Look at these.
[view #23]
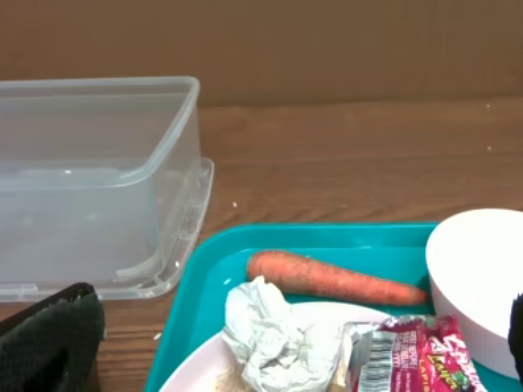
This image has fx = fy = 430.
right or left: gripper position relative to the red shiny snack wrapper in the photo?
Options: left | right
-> left
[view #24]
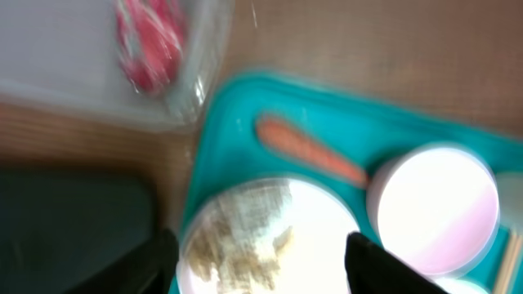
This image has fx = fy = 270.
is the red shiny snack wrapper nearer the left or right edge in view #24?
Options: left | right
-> left
